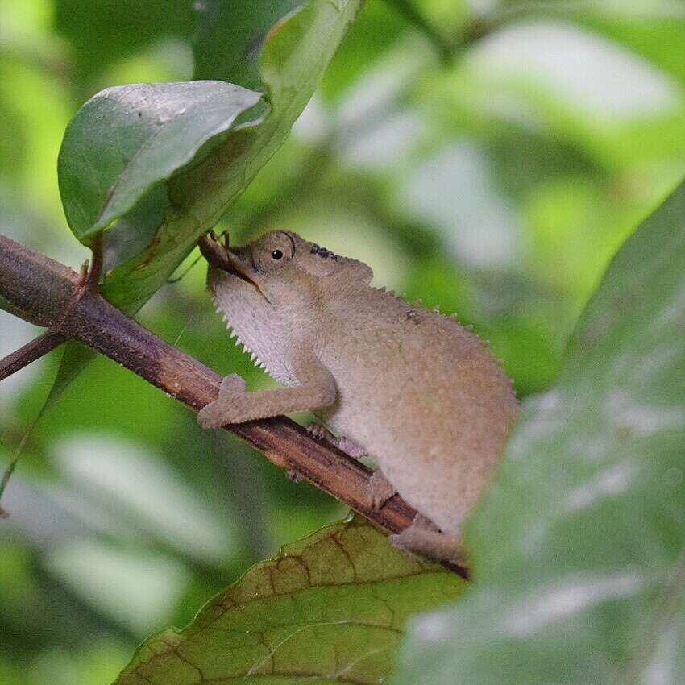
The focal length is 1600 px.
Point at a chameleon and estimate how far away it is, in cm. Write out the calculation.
Pixel: (364, 378)
Edge pixels: (205, 238), (485, 484)
Size in pixels = sqrt((485 - 205)**2 + (484 - 238)**2) = 373 px
Actual size ~ 5.2 cm
Depth = focal length * actual size / size in pixels = 1600 * 5.2 / 373 = 22.3 cm
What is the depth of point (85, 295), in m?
0.190
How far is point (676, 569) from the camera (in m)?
0.149
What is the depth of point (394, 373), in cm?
22.1
